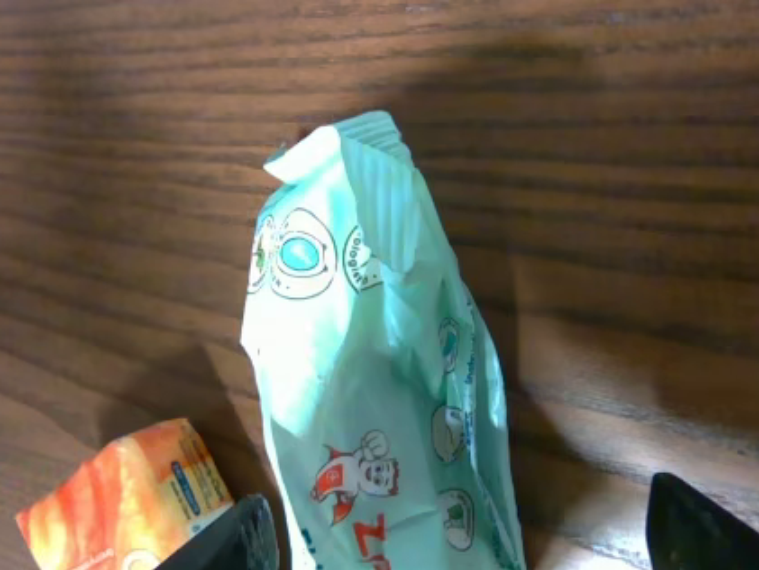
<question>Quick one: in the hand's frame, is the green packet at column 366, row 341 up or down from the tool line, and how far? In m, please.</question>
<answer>0.029 m up</answer>
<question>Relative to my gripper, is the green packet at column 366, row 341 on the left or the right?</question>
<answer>left</answer>
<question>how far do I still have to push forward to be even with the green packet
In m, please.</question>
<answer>roughly 0.013 m</answer>
